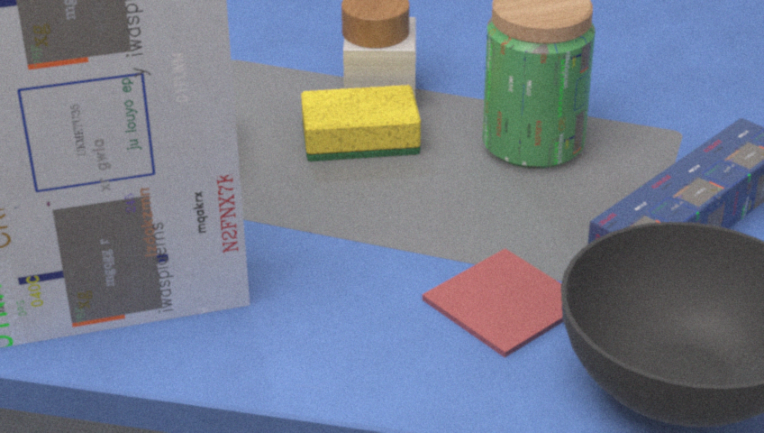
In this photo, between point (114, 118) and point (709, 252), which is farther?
point (709, 252)

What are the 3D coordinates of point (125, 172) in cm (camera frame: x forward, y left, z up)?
(82.9, 15.2, 2.6)

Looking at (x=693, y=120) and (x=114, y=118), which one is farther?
(x=693, y=120)

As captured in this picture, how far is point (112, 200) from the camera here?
83.7 cm

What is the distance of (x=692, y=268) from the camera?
0.882m

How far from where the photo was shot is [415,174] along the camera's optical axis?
103.5 cm

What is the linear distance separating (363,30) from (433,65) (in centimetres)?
11.7

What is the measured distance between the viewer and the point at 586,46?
0.992 metres

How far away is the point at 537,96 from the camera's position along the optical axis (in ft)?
3.276

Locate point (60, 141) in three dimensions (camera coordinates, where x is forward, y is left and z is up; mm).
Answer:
(806, 185, 43)

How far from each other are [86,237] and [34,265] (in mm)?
36

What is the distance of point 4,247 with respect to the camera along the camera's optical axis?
836mm

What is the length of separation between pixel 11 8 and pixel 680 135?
54.0cm

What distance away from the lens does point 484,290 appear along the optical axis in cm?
91.4

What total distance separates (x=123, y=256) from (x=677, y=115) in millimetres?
471

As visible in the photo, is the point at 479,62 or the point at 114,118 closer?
the point at 114,118

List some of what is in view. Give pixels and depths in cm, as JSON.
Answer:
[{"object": "cylinder", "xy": [375, 22], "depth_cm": 106.4}, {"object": "tile", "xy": [500, 301], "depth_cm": 90.4}]

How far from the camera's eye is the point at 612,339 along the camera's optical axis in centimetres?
86.4
